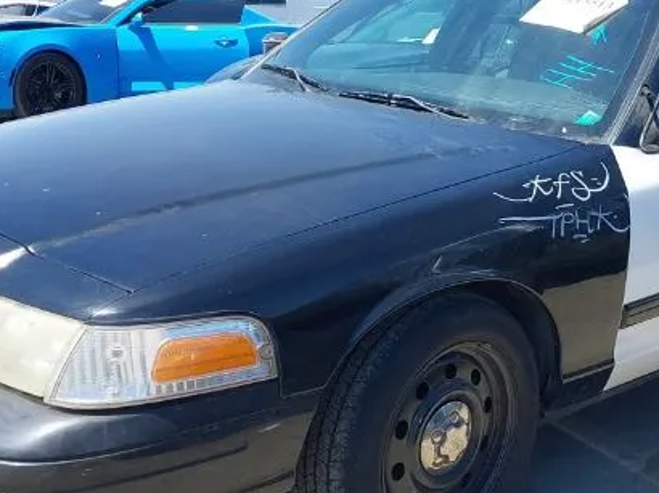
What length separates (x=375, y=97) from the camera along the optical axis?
3480 millimetres

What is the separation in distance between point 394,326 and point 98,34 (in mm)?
8950

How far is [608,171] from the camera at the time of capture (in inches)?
118

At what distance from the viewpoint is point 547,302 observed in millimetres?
2836

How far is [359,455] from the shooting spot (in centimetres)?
249

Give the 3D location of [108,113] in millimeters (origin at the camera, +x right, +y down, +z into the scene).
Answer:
(-709, -430, 3520)

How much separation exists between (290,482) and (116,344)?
20.8 inches

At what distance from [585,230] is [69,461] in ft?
4.89

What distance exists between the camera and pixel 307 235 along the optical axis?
2.46m

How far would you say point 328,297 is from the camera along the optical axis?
240 cm

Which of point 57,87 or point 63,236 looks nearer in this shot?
point 63,236

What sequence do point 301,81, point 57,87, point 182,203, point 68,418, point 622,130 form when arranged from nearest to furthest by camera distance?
point 68,418, point 182,203, point 622,130, point 301,81, point 57,87

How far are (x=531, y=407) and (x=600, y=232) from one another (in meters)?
0.52

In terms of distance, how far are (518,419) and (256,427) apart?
2.90ft

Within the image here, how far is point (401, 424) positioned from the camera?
264 cm

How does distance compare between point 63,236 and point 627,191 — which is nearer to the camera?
point 63,236

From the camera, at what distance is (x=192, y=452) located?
2.25m

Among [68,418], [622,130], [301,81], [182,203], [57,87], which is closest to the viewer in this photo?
[68,418]

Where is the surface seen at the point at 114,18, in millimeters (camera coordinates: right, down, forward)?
(-2207, -2359, 11282)

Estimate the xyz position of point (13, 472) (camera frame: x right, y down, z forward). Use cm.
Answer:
(-62, 45, 216)

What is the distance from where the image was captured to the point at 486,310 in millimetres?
2694

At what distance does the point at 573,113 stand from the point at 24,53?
817 cm

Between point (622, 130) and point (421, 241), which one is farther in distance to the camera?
point (622, 130)
